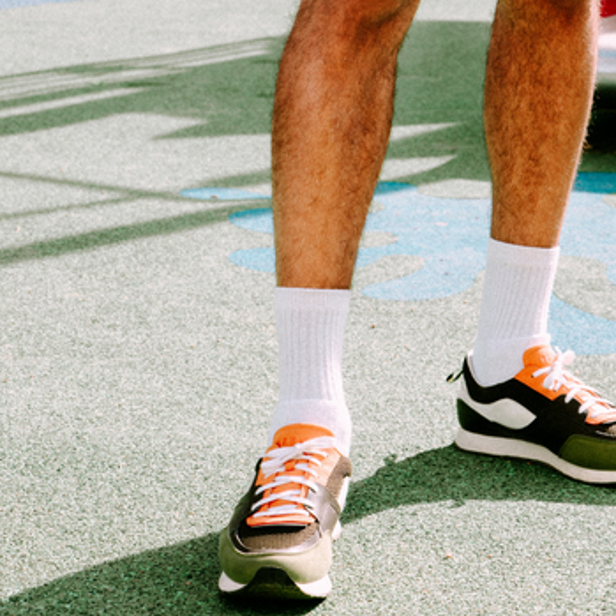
Tell me how far it is between the shoe sole at (556, 461) and the white crew sock at (311, 360). Measure in metres. Digits only.

0.34

What's the distance to the shoe sole at (556, 461) from the camera position (metres)? Digits only.

1.91

